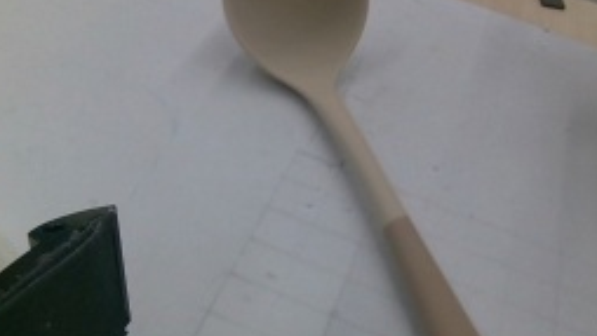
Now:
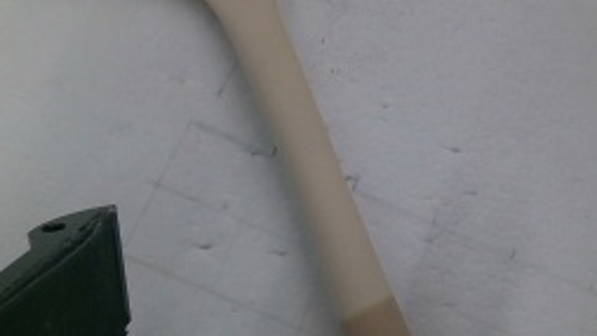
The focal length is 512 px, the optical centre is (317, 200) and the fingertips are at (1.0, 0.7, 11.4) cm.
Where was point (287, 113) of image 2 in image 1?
[347, 147]
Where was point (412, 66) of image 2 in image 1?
[410, 130]
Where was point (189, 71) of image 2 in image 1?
[294, 130]
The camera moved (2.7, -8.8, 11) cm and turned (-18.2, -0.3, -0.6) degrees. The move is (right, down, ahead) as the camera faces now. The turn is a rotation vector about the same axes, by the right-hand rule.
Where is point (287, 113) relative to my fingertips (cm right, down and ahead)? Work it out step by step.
Match in image 1: (347, 147)
Lens distortion: small
Without the rotation = (347, 147) rotated by (18.2, 0.3, 0.6) degrees = (354, -29)
Parallax in y = -29 − 113 = -142 px
Pixels from centre = -29 − 200 = -229 px
Depth = (focal length × move down − pixels from centre × move ahead) / parallax = (512 × (-8.8) − (-229) × 11) / (-142) = (-4505.6 − (-2519)) / (-142) = -1986.6 / (-142) = 14.0 cm
Right of the camera = (x − centre x) × depth / focal length = (287 − 317) × 14.0 / 512 = -0.8 cm
Down from the camera = (y − centre y) × depth / focal length = (113 − 200) × 14.0 / 512 = -2.4 cm
From the fingertips = (right, down, depth) − fingertips = (-0.8, -2.4, 14.0) − (1.0, 0.7, 11.4) = (-1.8, -3.1, 2.6) cm
Between the fingers? no
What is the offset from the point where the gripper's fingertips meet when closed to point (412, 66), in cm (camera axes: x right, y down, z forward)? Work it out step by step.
Match in image 1: (410, 130)
Lens distortion: small
Without the rotation = (410, 130) rotated by (18.2, 0.3, 0.6) degrees = (424, -49)
Parallax in y = -49 − 66 = -115 px
Pixels from centre = -49 − 200 = -249 px
Depth = (focal length × move down − pixels from centre × move ahead) / parallax = (512 × (-8.8) − (-249) × 11) / (-115) = (-4505.6 − (-2739)) / (-115) = -1766.6 / (-115) = 15.4 cm
Right of the camera = (x − centre x) × depth / focal length = (412 − 317) × 15.4 / 512 = 2.9 cm
Down from the camera = (y − centre y) × depth / focal length = (66 − 200) × 15.4 / 512 = -4.0 cm
From the fingertips = (right, down, depth) − fingertips = (2.9, -4.0, 15.4) − (1.0, 0.7, 11.4) = (1.9, -4.7, 4.0) cm
Between the fingers? no
